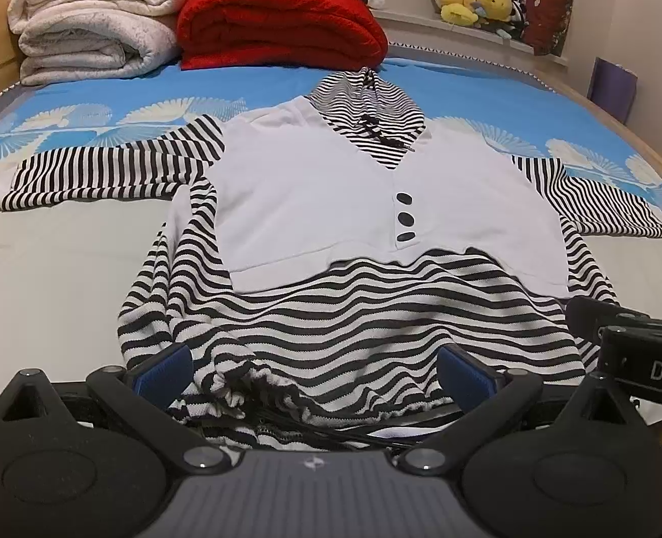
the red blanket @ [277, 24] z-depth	83.9cm
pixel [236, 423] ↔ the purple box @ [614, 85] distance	179.1cm
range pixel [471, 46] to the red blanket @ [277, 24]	96.5cm
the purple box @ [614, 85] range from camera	113.0cm
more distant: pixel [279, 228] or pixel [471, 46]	pixel [471, 46]
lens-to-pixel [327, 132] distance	60.2cm
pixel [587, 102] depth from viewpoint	106.7cm
